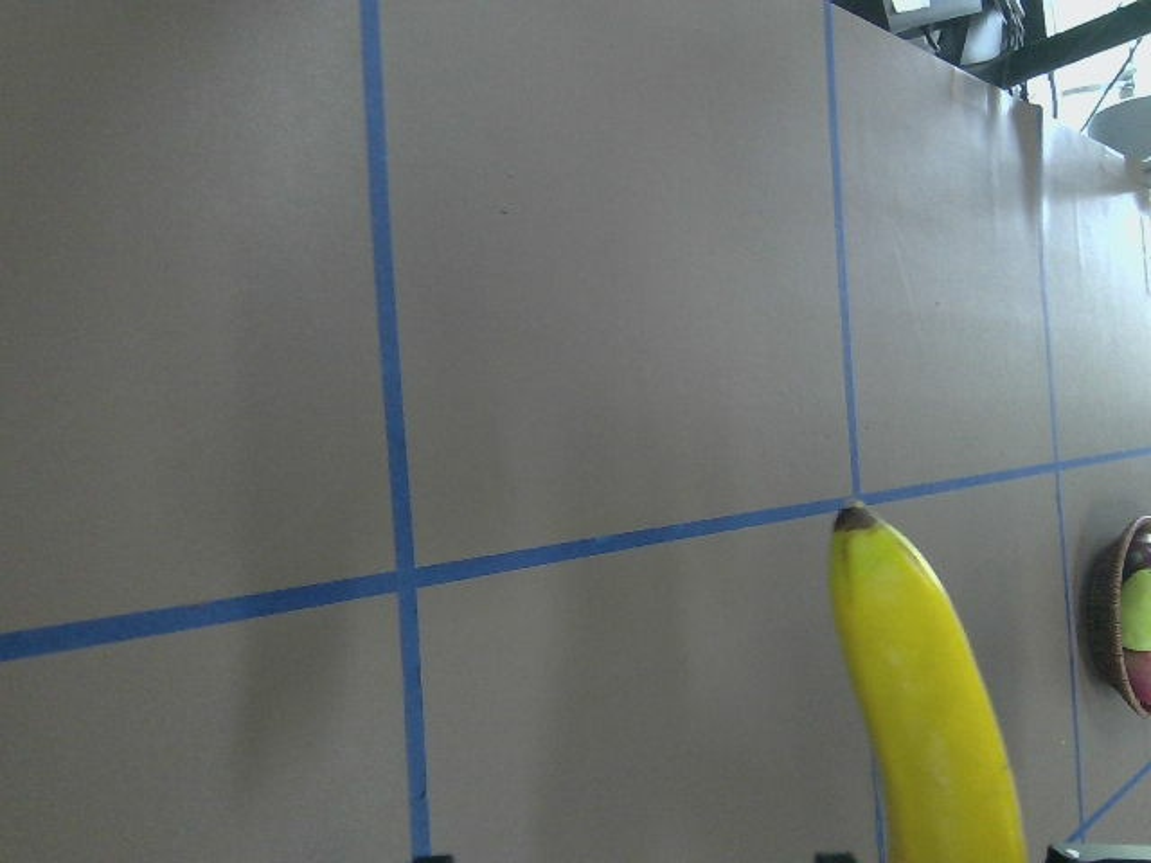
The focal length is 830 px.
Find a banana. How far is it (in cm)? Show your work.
Position in the image: (932, 729)
Edge pixels: (859, 702), (979, 674)
Apparent size = √((979 - 859)² + (702 - 674)²) = 123 px
Real size ≈ 3.8 cm
Depth = focal length · real size / apparent size = 830 · 3.8 / 123 = 25.6 cm
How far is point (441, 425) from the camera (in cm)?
41.4
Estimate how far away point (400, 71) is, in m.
0.408
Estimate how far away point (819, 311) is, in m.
0.631
